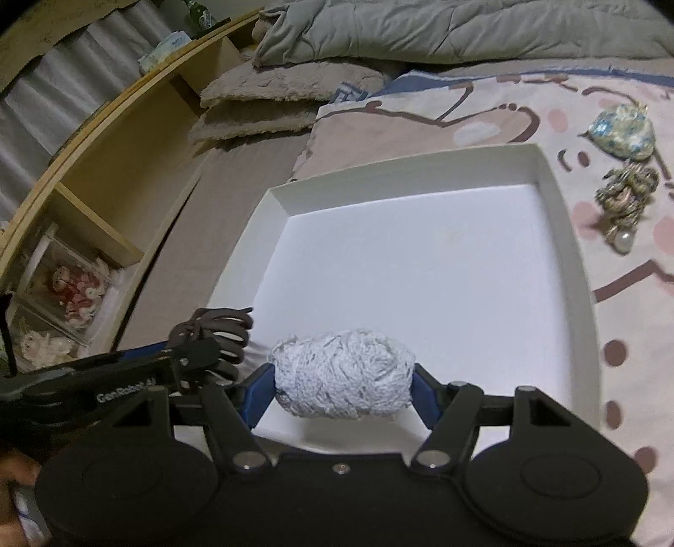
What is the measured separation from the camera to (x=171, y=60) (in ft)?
1.726

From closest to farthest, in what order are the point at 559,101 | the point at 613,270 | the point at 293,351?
the point at 293,351, the point at 613,270, the point at 559,101

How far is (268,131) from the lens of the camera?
600mm

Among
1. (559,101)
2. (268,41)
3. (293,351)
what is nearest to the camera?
(293,351)

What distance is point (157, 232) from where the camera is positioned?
56.0 cm

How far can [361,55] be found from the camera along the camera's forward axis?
1.638 feet

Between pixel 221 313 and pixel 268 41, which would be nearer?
pixel 221 313

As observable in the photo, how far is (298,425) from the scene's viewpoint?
238 millimetres

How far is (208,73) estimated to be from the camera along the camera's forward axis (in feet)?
2.554

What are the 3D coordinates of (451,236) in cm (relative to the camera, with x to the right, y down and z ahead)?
(9.6, -5.0, 26.9)

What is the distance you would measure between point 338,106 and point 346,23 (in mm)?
207

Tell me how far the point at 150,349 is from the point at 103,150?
75.9 cm

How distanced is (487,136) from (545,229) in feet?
0.533

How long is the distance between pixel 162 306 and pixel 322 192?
32.1cm

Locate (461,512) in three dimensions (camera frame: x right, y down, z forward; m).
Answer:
(0.020, 0.037, 0.041)

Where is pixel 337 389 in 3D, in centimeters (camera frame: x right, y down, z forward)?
(-0.3, 3.9, 12.1)

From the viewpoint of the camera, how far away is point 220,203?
54.4cm

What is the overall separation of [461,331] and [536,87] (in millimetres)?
374

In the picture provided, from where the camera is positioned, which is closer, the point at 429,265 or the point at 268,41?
the point at 429,265

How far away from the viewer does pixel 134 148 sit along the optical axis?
0.681m

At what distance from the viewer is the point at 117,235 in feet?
1.563

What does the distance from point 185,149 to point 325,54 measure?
58.9 cm

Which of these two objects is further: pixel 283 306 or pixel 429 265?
pixel 283 306
